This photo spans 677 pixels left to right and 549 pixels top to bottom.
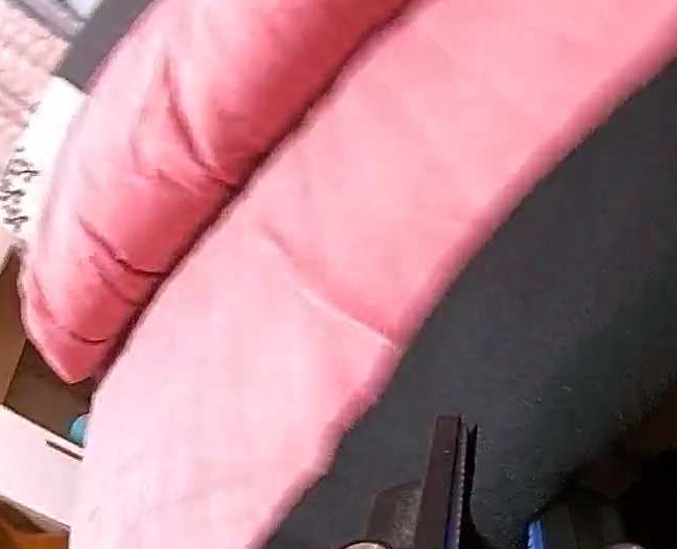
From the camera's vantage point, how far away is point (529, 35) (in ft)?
1.15

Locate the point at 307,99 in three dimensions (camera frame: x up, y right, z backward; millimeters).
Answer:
(172, -35, -622)

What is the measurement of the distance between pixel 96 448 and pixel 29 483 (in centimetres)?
102.5

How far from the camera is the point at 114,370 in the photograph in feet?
2.61

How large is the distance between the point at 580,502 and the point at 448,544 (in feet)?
0.08

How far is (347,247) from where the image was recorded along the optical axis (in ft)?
1.27

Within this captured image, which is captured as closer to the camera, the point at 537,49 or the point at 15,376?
the point at 537,49

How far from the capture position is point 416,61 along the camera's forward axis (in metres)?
0.47

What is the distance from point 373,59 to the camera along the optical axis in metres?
0.56

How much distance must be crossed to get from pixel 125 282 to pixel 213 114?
9.71 inches

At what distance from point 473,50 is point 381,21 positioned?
0.676 feet

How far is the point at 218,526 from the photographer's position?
1.162 ft

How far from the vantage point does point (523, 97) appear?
12.58 inches

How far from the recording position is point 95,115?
0.73 metres

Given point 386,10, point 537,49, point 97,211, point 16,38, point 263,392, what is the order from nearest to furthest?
point 537,49 < point 263,392 < point 386,10 < point 97,211 < point 16,38

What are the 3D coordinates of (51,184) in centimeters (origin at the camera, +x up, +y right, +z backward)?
(11.2, -38.4, -77.5)

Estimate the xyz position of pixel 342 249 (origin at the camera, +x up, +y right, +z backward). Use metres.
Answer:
(0.015, 0.002, -0.393)

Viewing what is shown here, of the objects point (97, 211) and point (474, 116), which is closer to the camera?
point (474, 116)

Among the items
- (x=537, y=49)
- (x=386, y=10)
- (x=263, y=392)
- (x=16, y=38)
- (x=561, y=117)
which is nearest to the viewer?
(x=561, y=117)

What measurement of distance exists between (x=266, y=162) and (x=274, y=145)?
0.02 metres

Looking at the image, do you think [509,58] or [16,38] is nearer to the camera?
[509,58]

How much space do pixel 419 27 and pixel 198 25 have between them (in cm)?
23.9

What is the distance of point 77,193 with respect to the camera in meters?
0.70
